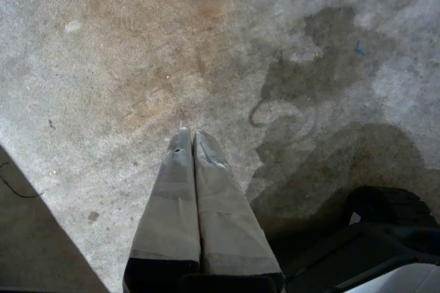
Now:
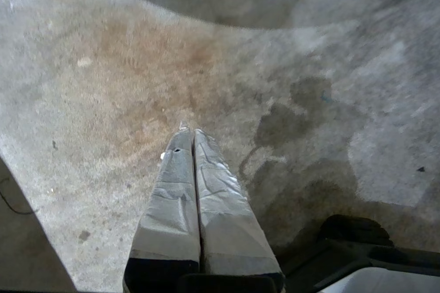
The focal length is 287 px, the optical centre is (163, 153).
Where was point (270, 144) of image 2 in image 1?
[292, 109]
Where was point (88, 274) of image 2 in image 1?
[101, 253]
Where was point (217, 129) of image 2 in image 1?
[230, 96]
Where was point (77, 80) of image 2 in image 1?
[67, 48]
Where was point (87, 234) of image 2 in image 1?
[96, 214]
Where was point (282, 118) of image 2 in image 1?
[307, 78]
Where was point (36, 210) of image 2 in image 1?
[41, 193]
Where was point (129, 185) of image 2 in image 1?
[136, 163]
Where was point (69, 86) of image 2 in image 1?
[59, 56]
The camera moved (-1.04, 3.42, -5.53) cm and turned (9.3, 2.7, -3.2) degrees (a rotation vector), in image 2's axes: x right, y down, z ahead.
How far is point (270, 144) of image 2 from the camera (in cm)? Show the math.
Match in image 1: (292, 109)
Lens distortion: small
Corrected for the turn = (292, 109) rotated by (-9.3, -2.7, 3.2) degrees = (276, 163)
Disparity in y = 163 - 144 = 19 px
Pixels from centre = 163 - 153 = 10 px
Depth = (focal length · move down - pixels from centre · move ahead) / disparity = (287 · 3.42 - 10 · (-5.53)) / 19 = (981.54 - (-55.3)) / 19 = 1036.84 / 19 = 54.6 cm
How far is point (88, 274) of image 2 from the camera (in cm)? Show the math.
Match in image 1: (101, 253)
Lens distortion: small
Corrected for the turn = (101, 253) rotated by (-9.3, -2.7, 3.2) degrees = (74, 306)
Disparity in y = 306 - 274 = 32 px
Pixels from centre = 306 - 153 = 153 px
Depth = (focal length · move down - pixels from centre · move ahead) / disparity = (287 · 3.42 - 153 · (-5.53)) / 32 = (981.54 - (-846.09)) / 32 = 1827.63 / 32 = 57.1 cm
